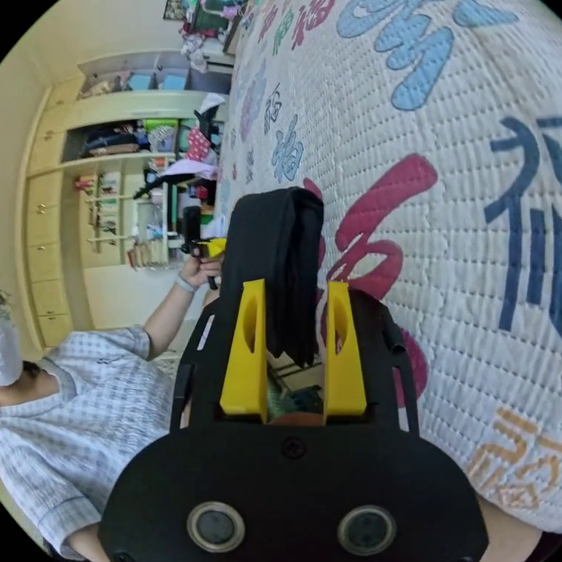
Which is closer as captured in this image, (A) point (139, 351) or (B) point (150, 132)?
(A) point (139, 351)

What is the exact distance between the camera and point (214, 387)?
0.07 m

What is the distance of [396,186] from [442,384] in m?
0.10

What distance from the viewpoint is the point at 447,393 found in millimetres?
67

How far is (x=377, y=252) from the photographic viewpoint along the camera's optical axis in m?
0.11

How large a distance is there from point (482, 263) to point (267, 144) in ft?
0.94

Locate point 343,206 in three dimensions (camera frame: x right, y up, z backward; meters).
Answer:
(0.041, 0.051, -0.132)

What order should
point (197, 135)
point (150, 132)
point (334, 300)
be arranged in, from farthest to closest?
point (150, 132)
point (197, 135)
point (334, 300)

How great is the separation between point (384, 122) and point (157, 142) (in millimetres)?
2385

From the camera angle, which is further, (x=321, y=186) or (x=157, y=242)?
(x=157, y=242)

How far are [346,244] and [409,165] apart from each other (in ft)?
0.21

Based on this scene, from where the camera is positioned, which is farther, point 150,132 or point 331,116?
point 150,132

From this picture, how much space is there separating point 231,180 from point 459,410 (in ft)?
1.97

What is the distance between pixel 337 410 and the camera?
0.06 meters

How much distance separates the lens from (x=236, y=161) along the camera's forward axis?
0.45 metres

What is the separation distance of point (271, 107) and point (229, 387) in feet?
1.07

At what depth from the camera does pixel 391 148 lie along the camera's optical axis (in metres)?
0.09

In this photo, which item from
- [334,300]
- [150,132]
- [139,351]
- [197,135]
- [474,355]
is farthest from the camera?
[150,132]

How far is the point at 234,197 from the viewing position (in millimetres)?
469

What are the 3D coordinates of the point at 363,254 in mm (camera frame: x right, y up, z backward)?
(50, 17, -119)

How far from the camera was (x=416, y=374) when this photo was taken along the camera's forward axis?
0.278ft

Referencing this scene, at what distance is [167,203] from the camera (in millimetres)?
1882

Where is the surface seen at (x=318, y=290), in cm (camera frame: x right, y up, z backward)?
(3.2, -0.8, -17.3)
